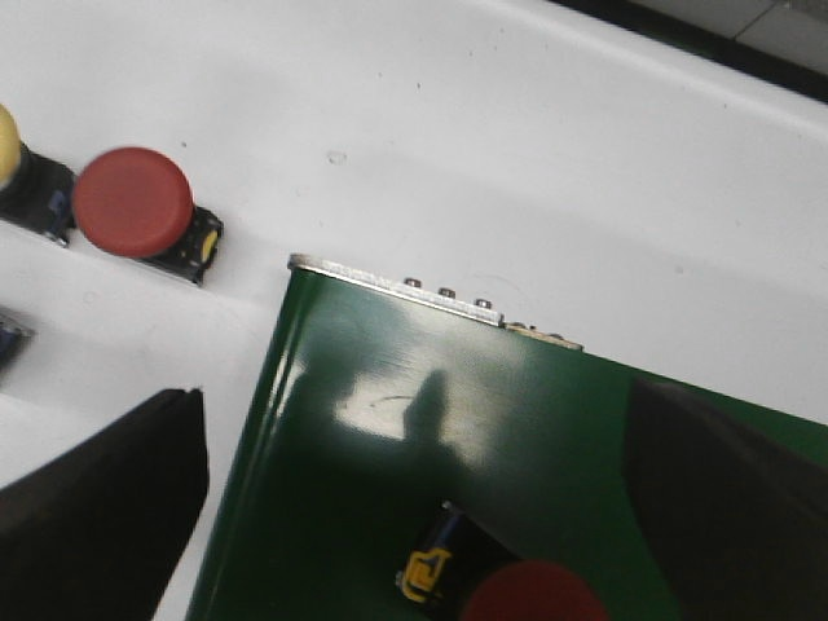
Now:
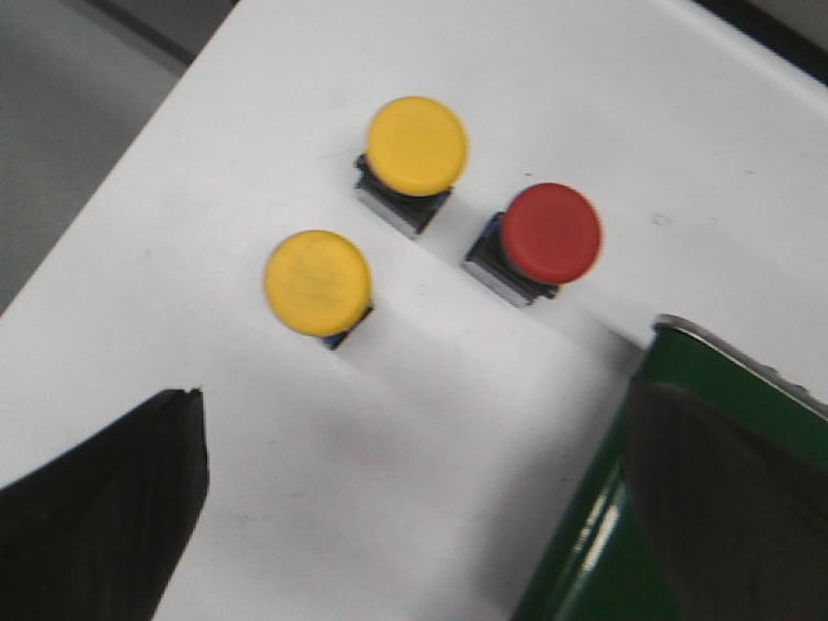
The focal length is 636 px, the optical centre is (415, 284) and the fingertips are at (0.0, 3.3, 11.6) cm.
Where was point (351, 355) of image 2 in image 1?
[24, 390]
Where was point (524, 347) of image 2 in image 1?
[217, 327]
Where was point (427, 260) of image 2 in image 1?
[89, 264]
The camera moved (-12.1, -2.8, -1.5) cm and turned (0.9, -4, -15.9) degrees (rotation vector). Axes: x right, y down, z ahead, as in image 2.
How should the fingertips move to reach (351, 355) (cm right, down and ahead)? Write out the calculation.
Same point in image 1: (24, 390)
Lens distortion: small
With the camera's turn undone = (24, 390) rotated by (-0.9, 4, 15.9) degrees = (67, 295)
Parallax in x = 67 - 351 = -284 px
Pixels from centre = 67 - 415 = -348 px
Depth = (focal length · move right - pixels from centre · move ahead) / parallax = (636 · (-12.1) - (-348) · (-1.5)) / (-284) = (-7695.6 - 522) / (-284) = -8217.6 / (-284) = 28.9 cm
Right of the camera = (x - centre x) · depth / focal length = (351 - 415) · 28.9 / 636 = -2.9 cm
Down from the camera = (y - centre y) · depth / focal length = (355 - 284) · 28.9 / 636 = 3.2 cm
From the fingertips = (right, down, depth) - fingertips = (-2.9, 3.2, 28.9) - (0.0, 3.3, 11.6) = (-2.9, -0.1, 17.3) cm
Would closing now pinch that exact spot? no
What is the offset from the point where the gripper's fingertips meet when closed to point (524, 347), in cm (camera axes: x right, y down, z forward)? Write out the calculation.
Same point in image 1: (217, 327)
Lens distortion: small
With the camera's turn undone = (217, 327) rotated by (-0.9, 4, 15.9) degrees = (259, 287)
Parallax in x = 259 - 524 = -265 px
Pixels from centre = 259 - 415 = -156 px
Depth = (focal length · move right - pixels from centre · move ahead) / parallax = (636 · (-12.1) - (-156) · (-1.5)) / (-265) = (-7695.6 - 234) / (-265) = -7929.6 / (-265) = 29.9 cm
Right of the camera = (x - centre x) · depth / focal length = (524 - 415) · 29.9 / 636 = 5.1 cm
Down from the camera = (y - centre y) · depth / focal length = (347 - 284) · 29.9 / 636 = 3.0 cm
From the fingertips = (right, down, depth) - fingertips = (5.1, 3.0, 29.9) - (0.0, 3.3, 11.6) = (5.1, -0.3, 18.3) cm
Would closing now pinch that exact spot? no
